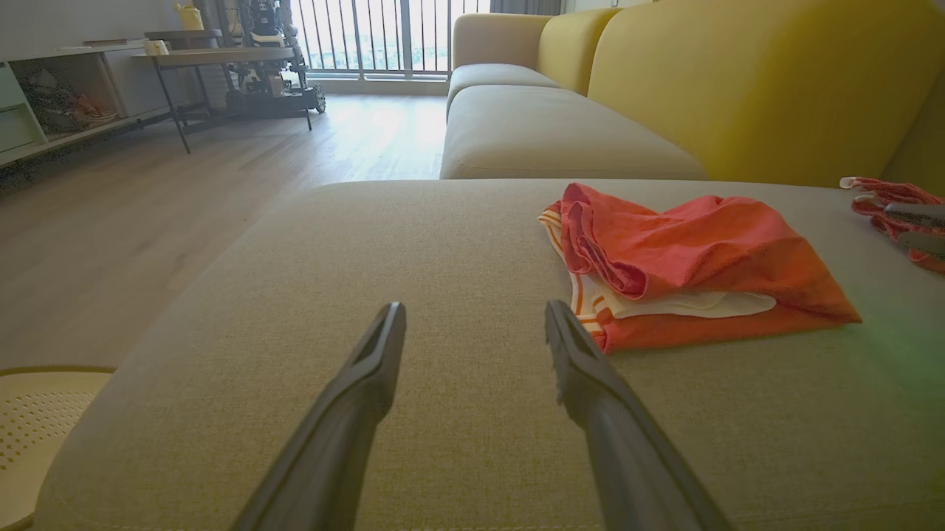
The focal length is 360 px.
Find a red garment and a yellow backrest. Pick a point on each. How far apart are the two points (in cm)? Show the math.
Red garment: at (720, 244), depth: about 24.8 cm
Yellow backrest: at (782, 83), depth: about 63.5 cm
Gap across the image: about 52.1 cm
Depth gap = 63.5 - 24.8 = 38.7 cm
Distance = sqrt(gap across the image^2 + depth gap^2) = sqrt(52.1^2 + 38.7^2) = 64.9 cm
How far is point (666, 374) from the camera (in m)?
0.242
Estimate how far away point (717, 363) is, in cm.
24.7
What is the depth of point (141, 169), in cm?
167.8
